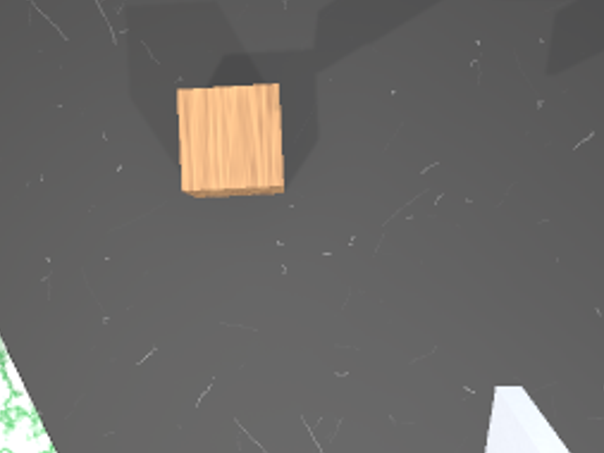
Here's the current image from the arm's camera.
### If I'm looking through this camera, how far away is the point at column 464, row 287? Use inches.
It's about 12.4 inches away.

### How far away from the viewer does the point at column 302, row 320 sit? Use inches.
Maybe 12.3 inches.

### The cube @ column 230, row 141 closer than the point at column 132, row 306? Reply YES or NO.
YES.

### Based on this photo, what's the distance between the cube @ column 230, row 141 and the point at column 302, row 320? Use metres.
Approximately 0.106 metres.

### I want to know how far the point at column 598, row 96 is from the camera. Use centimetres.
Somewhere near 31.9 centimetres.

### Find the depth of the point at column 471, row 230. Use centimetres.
31.6 centimetres or so.

